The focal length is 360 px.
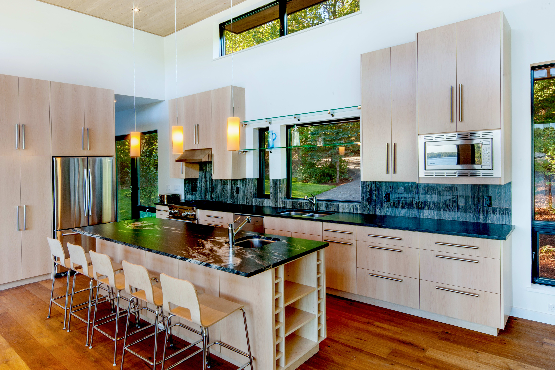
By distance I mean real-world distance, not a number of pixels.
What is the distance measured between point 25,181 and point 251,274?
3.84m

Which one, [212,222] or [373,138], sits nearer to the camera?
[373,138]

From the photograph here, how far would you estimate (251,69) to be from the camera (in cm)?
534

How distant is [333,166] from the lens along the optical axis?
4.64 m

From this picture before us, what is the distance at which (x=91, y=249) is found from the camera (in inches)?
202

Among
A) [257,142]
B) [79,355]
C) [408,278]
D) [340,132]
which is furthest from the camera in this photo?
[257,142]

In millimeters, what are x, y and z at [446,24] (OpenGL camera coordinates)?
(1652, 1576, -3630)

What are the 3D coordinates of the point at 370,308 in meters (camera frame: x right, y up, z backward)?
(0.93, -1.24, -3.66)

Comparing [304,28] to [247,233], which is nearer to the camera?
[247,233]

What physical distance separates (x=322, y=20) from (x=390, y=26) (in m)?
0.98

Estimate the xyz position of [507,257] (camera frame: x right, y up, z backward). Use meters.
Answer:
(1.98, -0.63, -3.23)

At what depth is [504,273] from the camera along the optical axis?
120 inches

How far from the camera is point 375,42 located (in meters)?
4.11

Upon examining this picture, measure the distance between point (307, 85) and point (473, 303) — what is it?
3067 millimetres

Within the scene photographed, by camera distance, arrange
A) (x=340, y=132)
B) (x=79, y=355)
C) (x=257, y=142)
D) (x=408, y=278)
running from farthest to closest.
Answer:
(x=257, y=142)
(x=340, y=132)
(x=408, y=278)
(x=79, y=355)

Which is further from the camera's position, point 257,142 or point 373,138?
point 257,142

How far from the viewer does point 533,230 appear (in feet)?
10.9

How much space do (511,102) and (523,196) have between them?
86 centimetres

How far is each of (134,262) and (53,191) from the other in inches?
85.0

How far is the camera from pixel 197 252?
255 centimetres

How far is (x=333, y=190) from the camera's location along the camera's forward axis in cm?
464

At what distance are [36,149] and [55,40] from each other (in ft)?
5.76

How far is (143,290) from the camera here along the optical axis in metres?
2.48
